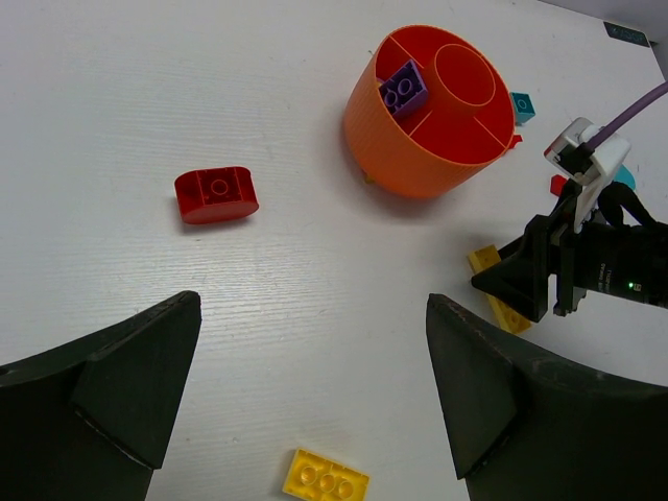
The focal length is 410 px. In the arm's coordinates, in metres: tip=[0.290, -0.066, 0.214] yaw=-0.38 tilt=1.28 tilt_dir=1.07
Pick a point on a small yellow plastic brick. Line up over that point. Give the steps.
Small yellow plastic brick: at (316, 479)
Spot straight below the gripper: (229, 361)
Error right in the picture ≈ 0.070 m
Error up in the picture ≈ -0.085 m
Picture right, in the arm's axes = (cos(yaw), sin(yaw)) = (cos(-0.38), sin(-0.38)) = (0.929, -0.371)
Picture up, in the arm's axes = (-sin(yaw), cos(yaw)) = (0.371, 0.929)
Move = error right · picture right + error up · picture up = 0.070 · (0.929, -0.371) + (-0.085) · (0.371, 0.929) = (0.033, -0.105) m
New position = tip + move = (0.290, -0.066) + (0.033, -0.105) = (0.323, -0.171) m
Distance to move = √(0.033² + (-0.105)²) = 0.110 m
Already lined up (within 0.02 m)? 0.110 ≥ 0.02, so no
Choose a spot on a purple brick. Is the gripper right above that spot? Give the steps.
Purple brick: at (404, 93)
Spot straight below the gripper: (229, 361)
Error right in the picture ≈ 0.114 m
Error up in the picture ≈ 0.218 m
Picture right, in the arm's axes = (cos(yaw), sin(yaw)) = (cos(-0.38), sin(-0.38)) = (0.929, -0.371)
Picture up, in the arm's axes = (-sin(yaw), cos(yaw)) = (0.371, 0.929)
Move = error right · picture right + error up · picture up = 0.114 · (0.929, -0.371) + 0.218 · (0.371, 0.929) = (0.187, 0.160) m
New position = tip + move = (0.290, -0.066) + (0.187, 0.160) = (0.477, 0.094) m
Distance to move = √(0.187² + 0.160²) = 0.246 m
Lined up (within 0.02 m)? 0.246 ≥ 0.02, so no
